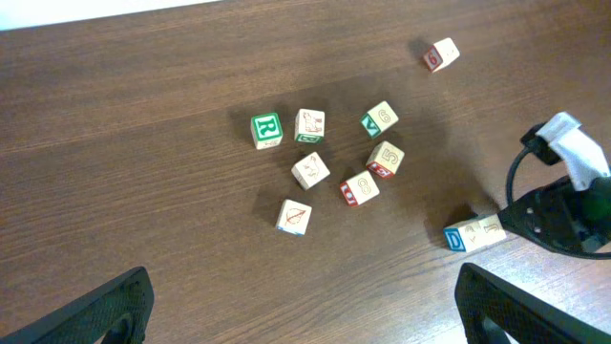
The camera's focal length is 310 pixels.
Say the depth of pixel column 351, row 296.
35.7 centimetres
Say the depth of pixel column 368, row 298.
36.1 centimetres
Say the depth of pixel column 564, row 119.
30.1 centimetres
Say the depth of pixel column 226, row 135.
37.0 centimetres
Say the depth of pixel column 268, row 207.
36.1 centimetres
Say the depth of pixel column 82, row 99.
34.7 centimetres
